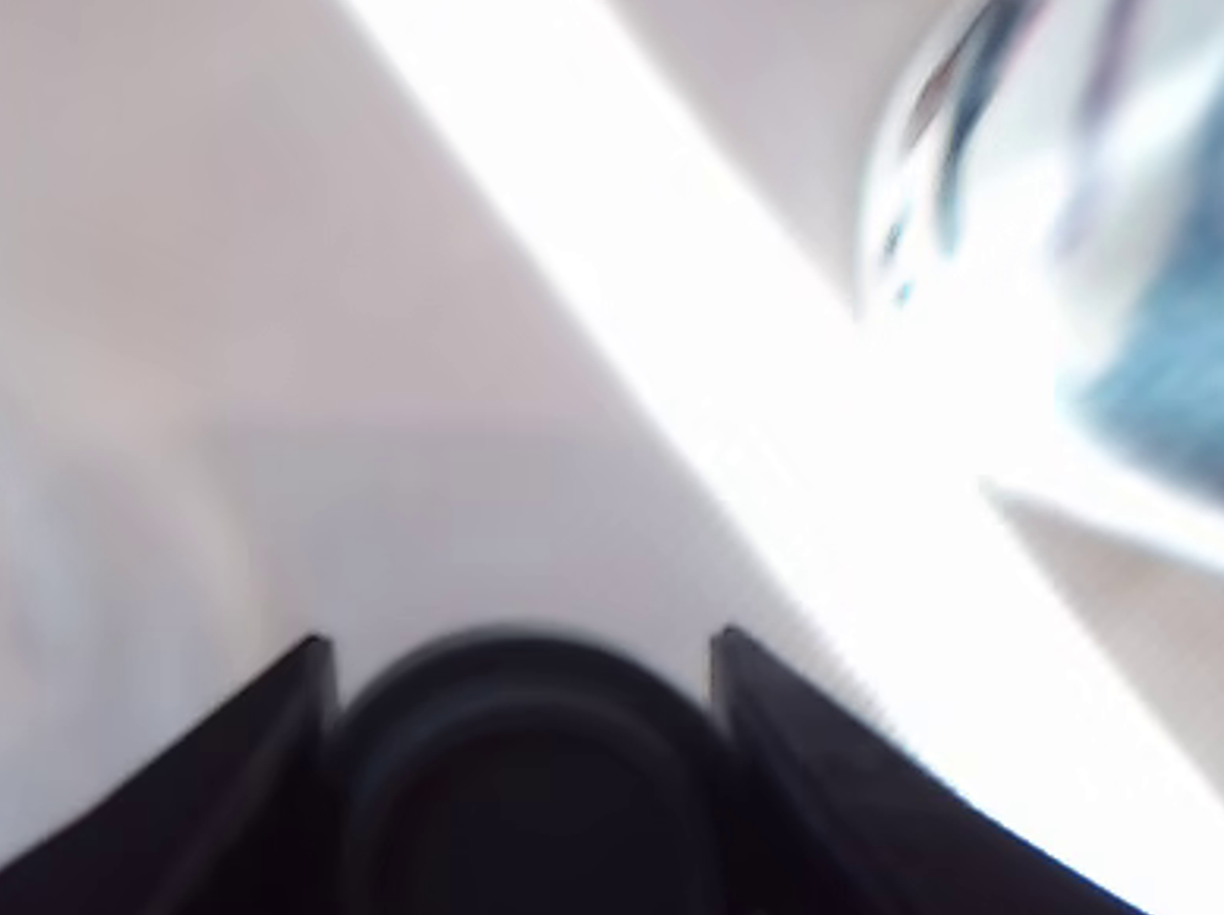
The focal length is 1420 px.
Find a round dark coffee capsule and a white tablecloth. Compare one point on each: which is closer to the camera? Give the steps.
Round dark coffee capsule: at (530, 869), depth ≈ 10.6 cm
White tablecloth: at (234, 224), depth ≈ 16.3 cm
Depths: 10.6 < 16.3
Closer to the camera: round dark coffee capsule
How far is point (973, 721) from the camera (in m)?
0.18
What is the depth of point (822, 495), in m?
0.17
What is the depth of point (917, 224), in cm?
15.3
